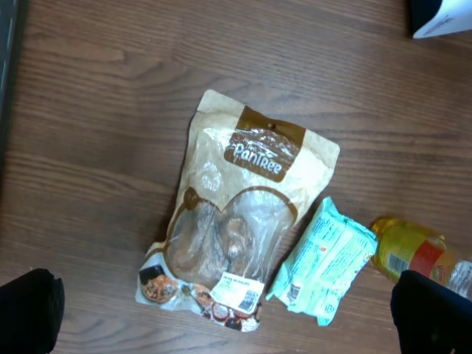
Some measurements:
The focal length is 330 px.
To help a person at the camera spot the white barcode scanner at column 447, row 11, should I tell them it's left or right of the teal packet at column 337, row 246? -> right
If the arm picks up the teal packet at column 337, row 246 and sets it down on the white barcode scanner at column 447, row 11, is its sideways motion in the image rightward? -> yes
